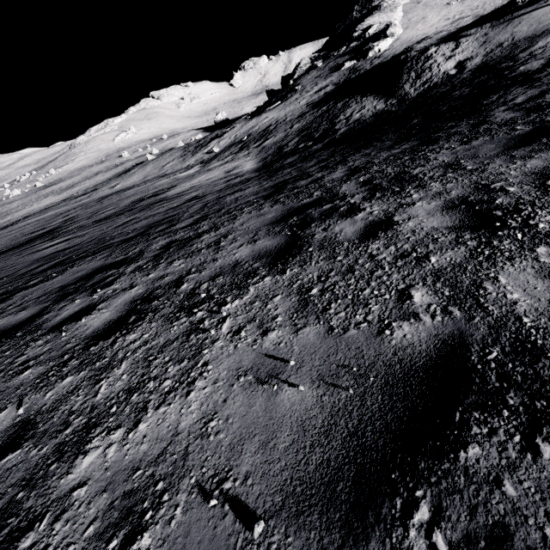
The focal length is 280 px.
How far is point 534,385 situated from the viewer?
1.31 m

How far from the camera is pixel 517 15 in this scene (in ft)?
61.0

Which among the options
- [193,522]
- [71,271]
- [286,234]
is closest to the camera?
[193,522]

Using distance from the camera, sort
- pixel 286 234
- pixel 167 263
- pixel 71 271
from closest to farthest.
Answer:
1. pixel 286 234
2. pixel 167 263
3. pixel 71 271

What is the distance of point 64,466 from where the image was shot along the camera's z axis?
1.70 m

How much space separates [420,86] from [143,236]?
2002 centimetres

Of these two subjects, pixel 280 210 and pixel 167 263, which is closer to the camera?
pixel 167 263

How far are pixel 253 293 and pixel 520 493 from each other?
7.45 ft

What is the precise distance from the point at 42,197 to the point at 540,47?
233 ft

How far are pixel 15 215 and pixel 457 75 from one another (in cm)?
6021

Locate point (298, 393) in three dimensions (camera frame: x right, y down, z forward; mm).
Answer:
(143, 717, 1668)

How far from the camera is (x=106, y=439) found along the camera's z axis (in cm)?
178

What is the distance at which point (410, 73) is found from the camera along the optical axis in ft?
64.0

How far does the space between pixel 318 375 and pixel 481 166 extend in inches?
175

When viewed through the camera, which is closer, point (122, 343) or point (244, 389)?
point (244, 389)

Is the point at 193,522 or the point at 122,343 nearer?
the point at 193,522

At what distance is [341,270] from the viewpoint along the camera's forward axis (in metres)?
2.77

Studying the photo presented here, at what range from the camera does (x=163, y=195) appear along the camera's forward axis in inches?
673

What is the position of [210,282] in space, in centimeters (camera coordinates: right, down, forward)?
(-81, 9, 345)

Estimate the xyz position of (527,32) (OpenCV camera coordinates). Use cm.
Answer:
(1499, -1443, 1634)

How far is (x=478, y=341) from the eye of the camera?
161cm

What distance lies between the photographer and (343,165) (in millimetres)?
7887

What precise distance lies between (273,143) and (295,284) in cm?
2351
